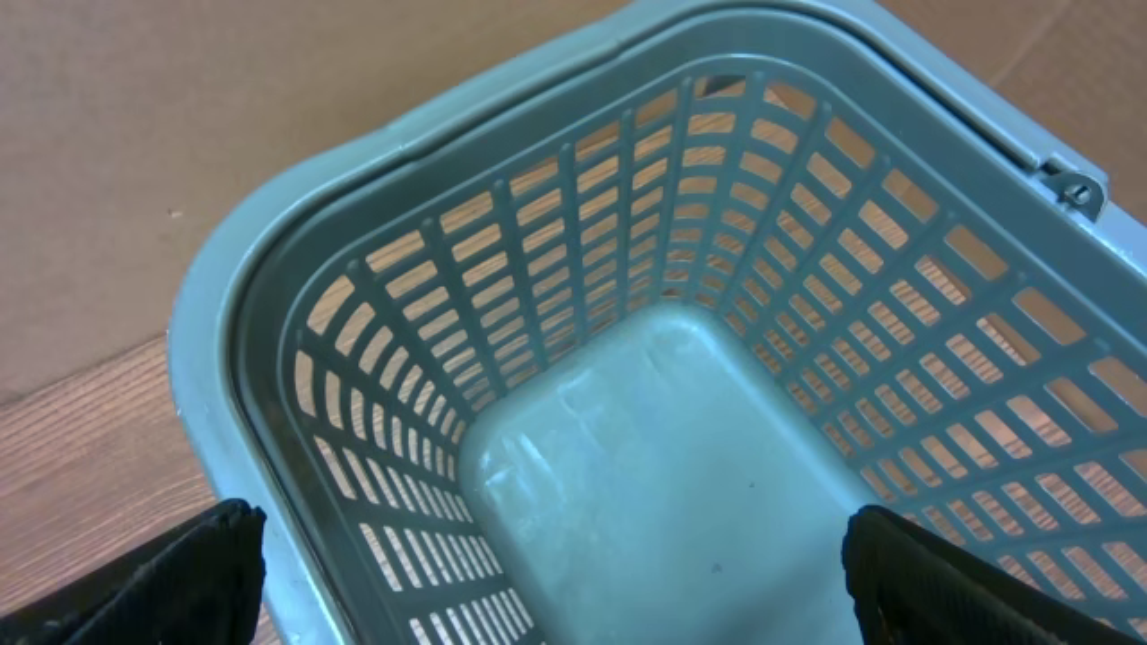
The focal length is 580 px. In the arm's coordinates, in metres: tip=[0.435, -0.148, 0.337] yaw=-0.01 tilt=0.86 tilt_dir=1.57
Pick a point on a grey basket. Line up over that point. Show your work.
Grey basket: pixel (735, 169)
Where the gripper would land: (571, 572)
Gap right in the picture ≈ 0.086 m
Gap up in the picture ≈ 0.194 m
Picture right, in the arm's axes = (cos(yaw), sin(yaw)) = (cos(-0.01), sin(-0.01)) = (1.000, -0.010)
Picture up, in the arm's axes = (-sin(yaw), cos(yaw)) = (0.010, 1.000)
Move = gap right * picture right + gap up * picture up = 0.086 * (1.000, -0.010) + 0.194 * (0.010, 1.000) = (0.088, 0.193) m
New position = tip + move = (0.435, -0.148) + (0.088, 0.193) = (0.523, 0.045) m
Distance to move = sqrt(0.088^2 + 0.193^2) = 0.212 m
Lined up to begin with (within 0.02 m)? 0.212 >= 0.02, so no
